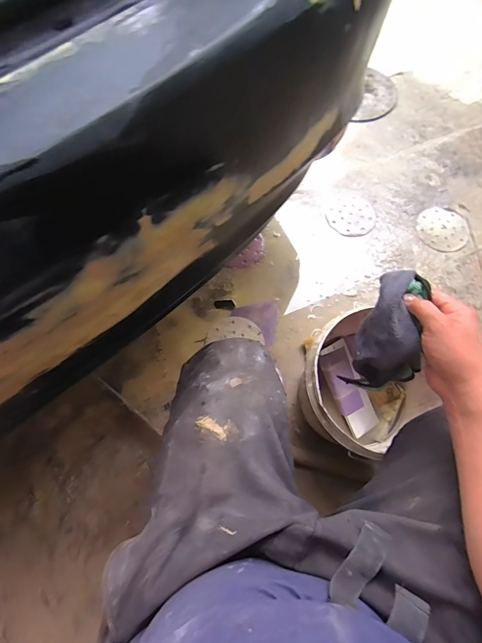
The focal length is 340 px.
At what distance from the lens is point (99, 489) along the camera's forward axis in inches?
30.21

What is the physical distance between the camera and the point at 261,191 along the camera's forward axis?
19.24 inches

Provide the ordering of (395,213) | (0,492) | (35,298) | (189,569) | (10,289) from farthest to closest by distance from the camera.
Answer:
(395,213) → (0,492) → (189,569) → (35,298) → (10,289)

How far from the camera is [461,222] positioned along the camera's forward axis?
3.386 ft

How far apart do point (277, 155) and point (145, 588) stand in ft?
1.813

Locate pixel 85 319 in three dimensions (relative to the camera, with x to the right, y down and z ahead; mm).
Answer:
(-174, -2, 387)

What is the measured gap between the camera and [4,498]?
2.493 feet

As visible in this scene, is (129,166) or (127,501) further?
(127,501)

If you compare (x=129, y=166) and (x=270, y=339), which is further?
(x=270, y=339)

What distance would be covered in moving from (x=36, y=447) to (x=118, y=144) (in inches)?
29.94

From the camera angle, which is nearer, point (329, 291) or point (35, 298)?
point (35, 298)

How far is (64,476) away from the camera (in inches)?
30.15

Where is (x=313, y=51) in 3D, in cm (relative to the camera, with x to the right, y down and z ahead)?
(8.1, -30.3, 38.8)

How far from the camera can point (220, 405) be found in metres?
0.477

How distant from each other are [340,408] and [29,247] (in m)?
0.669

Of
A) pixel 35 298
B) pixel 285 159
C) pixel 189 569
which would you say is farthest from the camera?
pixel 285 159

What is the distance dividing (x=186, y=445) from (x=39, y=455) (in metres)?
0.522

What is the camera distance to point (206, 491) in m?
0.425

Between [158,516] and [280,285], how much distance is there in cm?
64.1

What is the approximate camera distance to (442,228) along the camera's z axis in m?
1.023

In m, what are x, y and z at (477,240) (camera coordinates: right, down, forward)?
(0.701, -0.241, 1.021)

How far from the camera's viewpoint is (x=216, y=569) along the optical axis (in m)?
0.378

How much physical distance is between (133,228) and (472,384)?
399 millimetres
